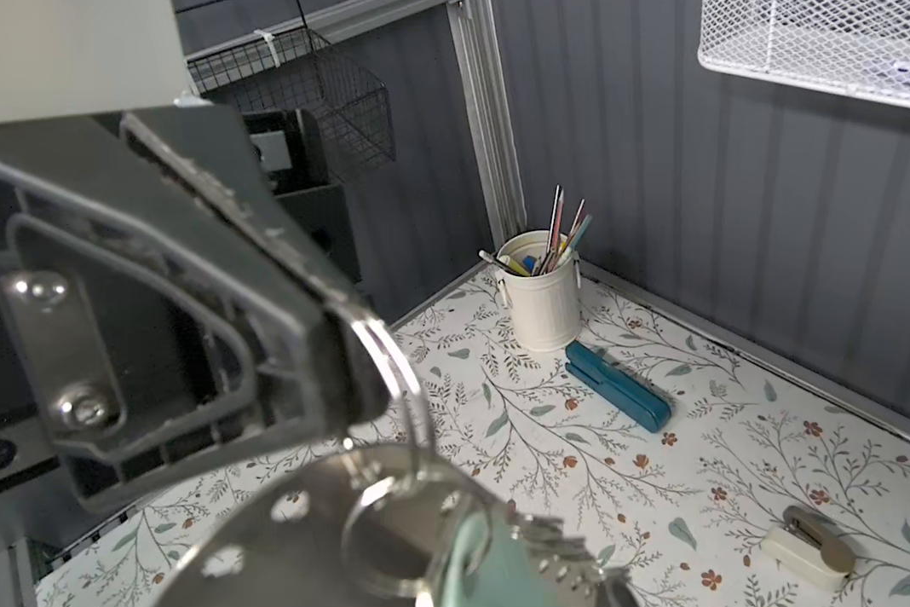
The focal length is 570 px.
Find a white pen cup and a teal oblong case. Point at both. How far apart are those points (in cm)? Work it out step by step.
White pen cup: at (541, 310), depth ~ 70.5 cm
Teal oblong case: at (618, 387), depth ~ 64.2 cm
Difference in the image plane ~ 11.5 cm
Depth difference = 70.5 - 64.2 = 6.3 cm
Total distance = sqrt(difference in the image plane**2 + depth difference**2) = sqrt(11.5**2 + 6.3**2) = 13.1 cm
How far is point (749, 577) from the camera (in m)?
0.498
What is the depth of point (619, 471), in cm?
59.7
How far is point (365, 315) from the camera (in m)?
0.069
